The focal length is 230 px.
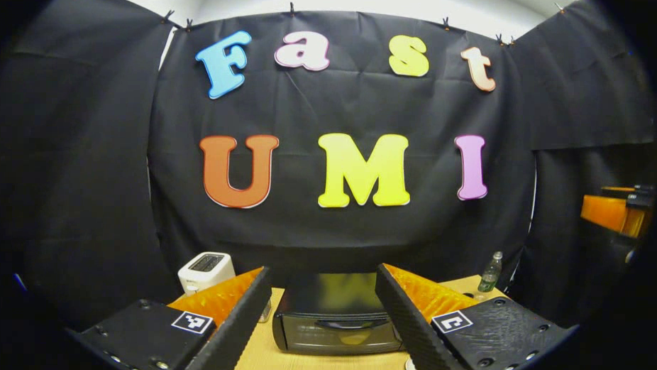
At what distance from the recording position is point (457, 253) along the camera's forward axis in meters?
0.765

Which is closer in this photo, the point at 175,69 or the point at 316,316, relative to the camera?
the point at 316,316

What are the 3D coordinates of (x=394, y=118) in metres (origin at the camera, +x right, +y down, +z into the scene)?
(0.234, -0.266, 0.748)

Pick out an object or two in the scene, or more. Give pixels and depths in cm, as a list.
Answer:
- white toaster (206, 270): 50.7 cm
- small bottle (489, 272): 47.3 cm
- dark bar handle (344, 326): 32.9 cm

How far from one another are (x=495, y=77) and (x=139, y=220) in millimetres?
1627

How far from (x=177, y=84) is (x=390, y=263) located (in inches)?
44.32

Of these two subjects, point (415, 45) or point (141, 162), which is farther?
point (415, 45)

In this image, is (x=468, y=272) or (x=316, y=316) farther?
(x=468, y=272)

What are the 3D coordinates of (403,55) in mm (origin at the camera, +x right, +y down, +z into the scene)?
(307, -588, 741)

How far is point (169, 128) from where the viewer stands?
66.5 centimetres

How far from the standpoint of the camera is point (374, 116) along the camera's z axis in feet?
2.444

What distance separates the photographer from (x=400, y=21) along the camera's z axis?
71.0 cm

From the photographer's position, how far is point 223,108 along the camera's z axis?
715mm

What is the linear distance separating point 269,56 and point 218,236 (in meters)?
0.780

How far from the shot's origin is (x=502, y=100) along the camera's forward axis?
2.339ft

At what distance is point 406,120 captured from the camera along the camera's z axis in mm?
750

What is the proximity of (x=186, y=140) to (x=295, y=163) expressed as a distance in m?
0.426

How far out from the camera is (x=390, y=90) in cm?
73.5
